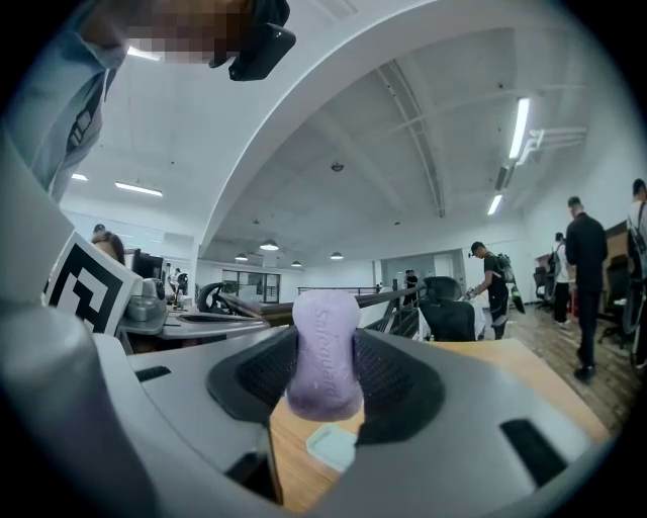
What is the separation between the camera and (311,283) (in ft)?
21.928

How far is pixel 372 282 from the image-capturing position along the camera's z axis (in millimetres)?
5571

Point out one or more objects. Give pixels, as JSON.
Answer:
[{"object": "dish", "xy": [331, 445]}]
